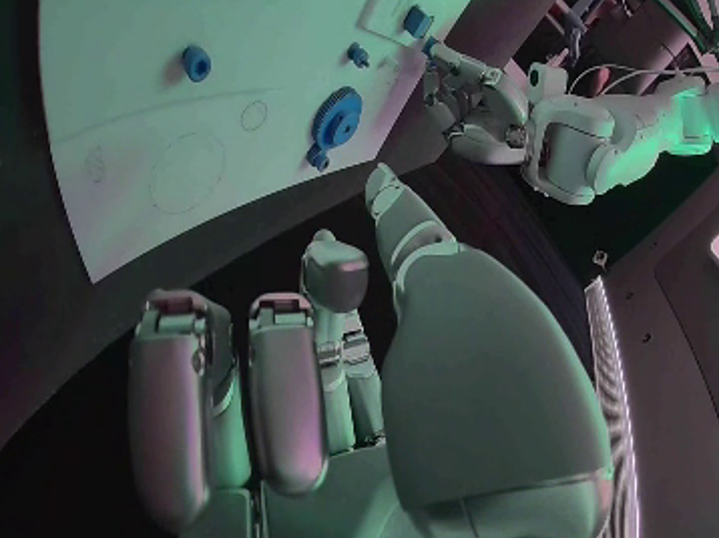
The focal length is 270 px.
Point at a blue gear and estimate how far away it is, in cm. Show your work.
Location: (336, 121)
Edge pixels: (307, 156), (358, 94)
Size in the image = sqrt((358 - 307)^2 + (156 - 94)^2) = 80 px
Actual size ≈ 7.5 cm
Depth = focal length * actual size / size in the image = 270 * 7.5 / 80 = 25.3 cm
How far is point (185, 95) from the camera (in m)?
0.10
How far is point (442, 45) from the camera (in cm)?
25.3
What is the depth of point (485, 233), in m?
1.54
